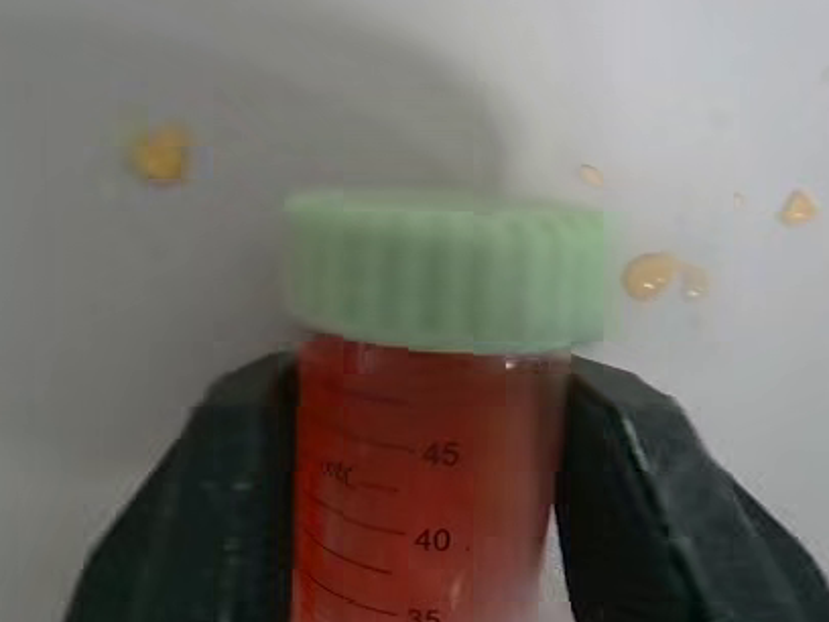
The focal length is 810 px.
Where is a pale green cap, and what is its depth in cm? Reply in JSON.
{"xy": [445, 273], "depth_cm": 8.0}
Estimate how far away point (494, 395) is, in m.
0.086
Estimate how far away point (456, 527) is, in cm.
8.8
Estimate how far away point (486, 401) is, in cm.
8.6
